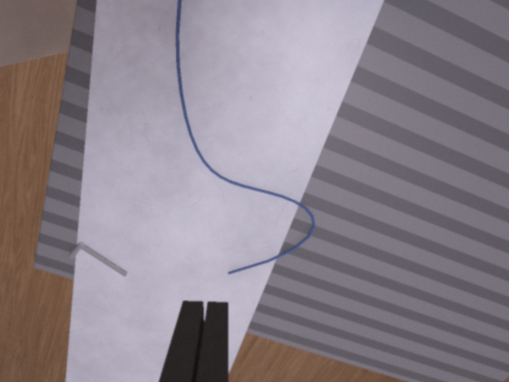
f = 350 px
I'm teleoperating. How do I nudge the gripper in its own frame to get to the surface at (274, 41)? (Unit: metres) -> right 0.034 m, up 0.062 m, forward 0.232 m
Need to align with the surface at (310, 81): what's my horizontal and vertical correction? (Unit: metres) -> right 0.066 m, up 0.031 m
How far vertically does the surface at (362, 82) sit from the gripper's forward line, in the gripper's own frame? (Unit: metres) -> up 0.030 m
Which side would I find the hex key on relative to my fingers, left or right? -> left
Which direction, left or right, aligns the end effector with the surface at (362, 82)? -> right
